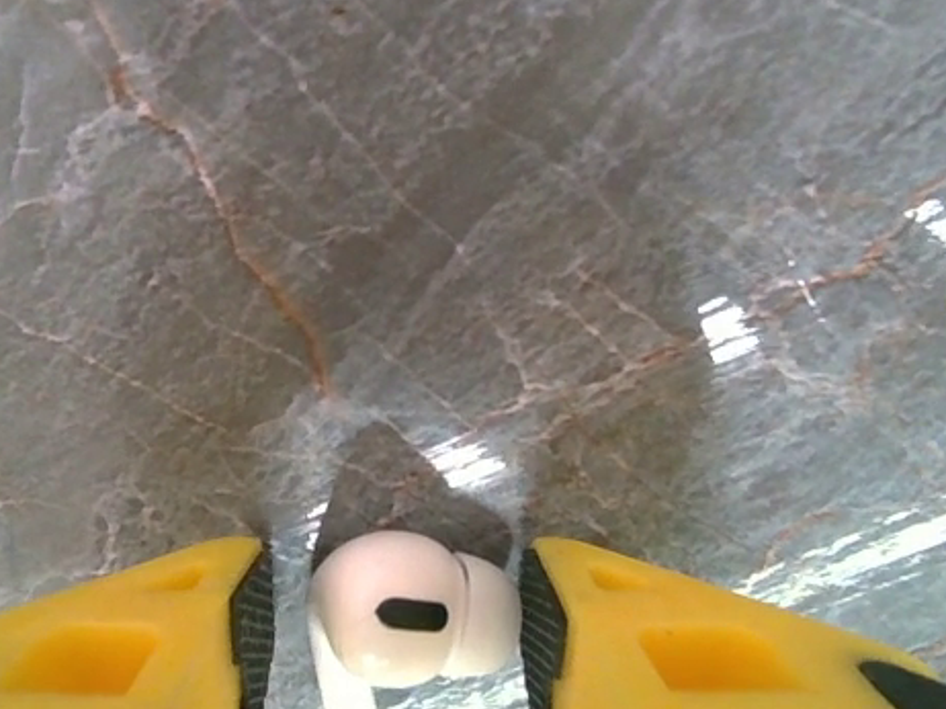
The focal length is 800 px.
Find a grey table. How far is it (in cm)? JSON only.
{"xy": [347, 93], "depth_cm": 7.1}
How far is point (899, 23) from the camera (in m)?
0.07
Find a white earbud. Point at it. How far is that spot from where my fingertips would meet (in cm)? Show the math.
Where the fingertips would meet: pixel (398, 573), depth ≈ 9.3 cm
White earbud: pixel (398, 611), depth ≈ 8.2 cm
Forward = object depth − fingertip depth = 8.2 − 9.3 = -1.1 cm
Right of the fingertips ≈ 0.0 cm
Down from the fingertips ≈ 0.0 cm
Straight-line distance = √(forward² + right² + down²) = √((-1.1)² + 0.0² + 0.0²) = 1.1 cm
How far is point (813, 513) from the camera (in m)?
0.09
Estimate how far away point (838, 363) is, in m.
0.08
